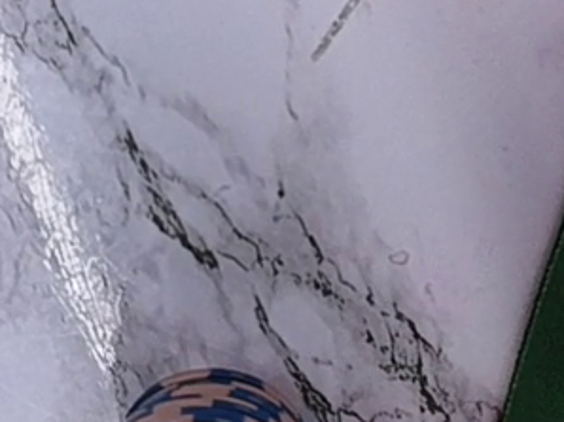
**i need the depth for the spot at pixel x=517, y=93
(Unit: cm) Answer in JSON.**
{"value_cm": 12.0}

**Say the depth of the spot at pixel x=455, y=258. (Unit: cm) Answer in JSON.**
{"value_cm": 12.4}

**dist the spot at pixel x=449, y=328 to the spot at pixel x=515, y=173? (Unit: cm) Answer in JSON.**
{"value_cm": 3.3}

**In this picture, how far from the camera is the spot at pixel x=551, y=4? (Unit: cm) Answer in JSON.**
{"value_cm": 11.8}

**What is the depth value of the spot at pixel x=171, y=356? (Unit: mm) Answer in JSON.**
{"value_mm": 125}

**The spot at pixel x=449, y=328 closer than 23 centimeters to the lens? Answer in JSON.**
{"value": true}

